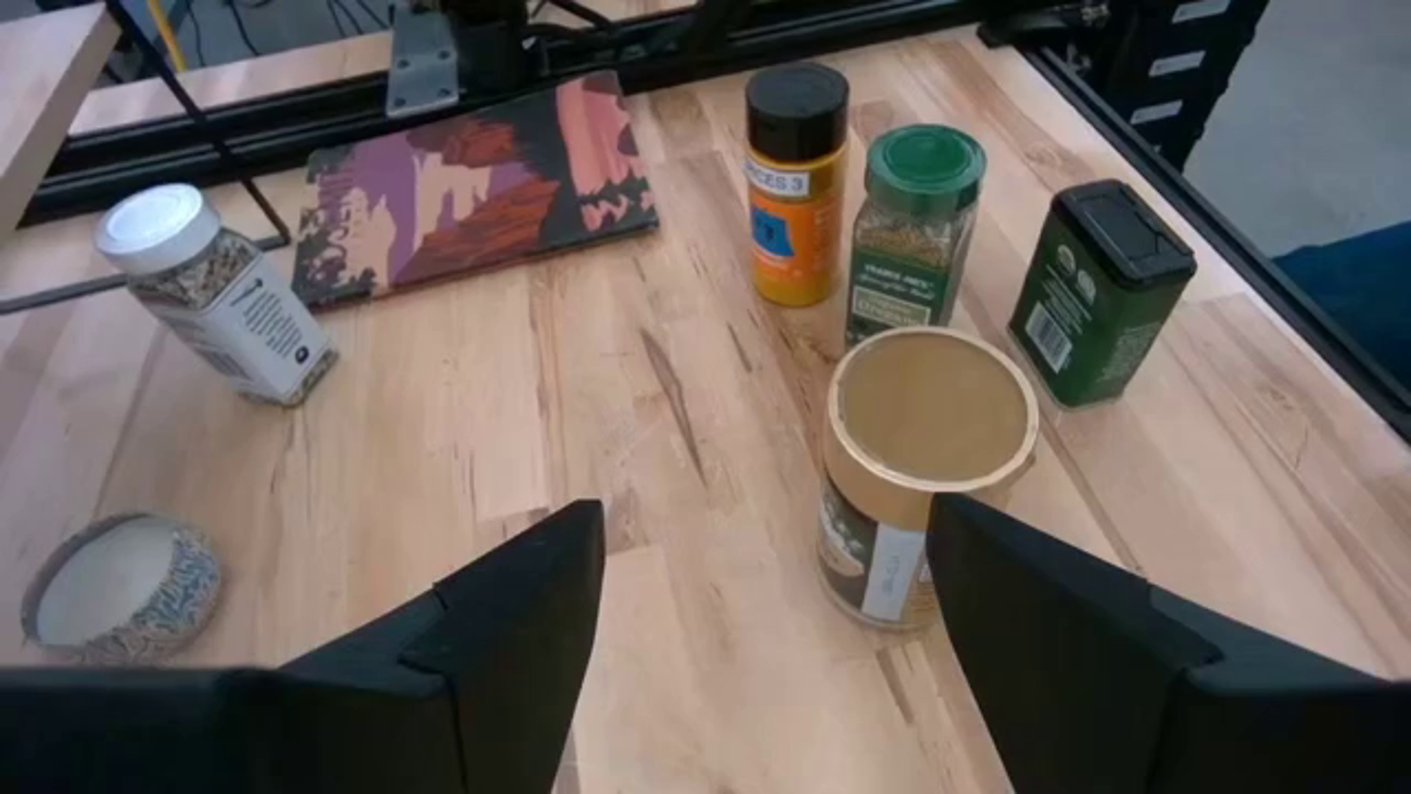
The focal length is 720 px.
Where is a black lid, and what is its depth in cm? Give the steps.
Location: (796, 95)
Edge pixels: (748, 111), (845, 111)
Span in the image = 845 - 748 = 97 px
Actual span ≈ 4.0 cm
Depth = focal length × actual span / span in the image = 720 × 4.0 / 97 = 29.7 cm
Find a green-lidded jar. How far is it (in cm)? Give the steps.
Location: (913, 223)
Edge pixels: (854, 228), (966, 250)
Span in the image = √((966 - 854)² + (250 - 228)²) = 114 px
Actual span ≈ 4.5 cm
Depth = focal length × actual span / span in the image = 720 × 4.5 / 114 = 28.4 cm
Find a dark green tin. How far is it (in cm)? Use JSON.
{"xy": [1114, 263], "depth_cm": 26.6}
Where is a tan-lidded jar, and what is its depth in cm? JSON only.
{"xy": [933, 409], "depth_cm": 21.1}
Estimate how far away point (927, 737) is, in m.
0.250
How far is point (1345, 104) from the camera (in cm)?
160.2
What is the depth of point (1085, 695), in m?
0.069
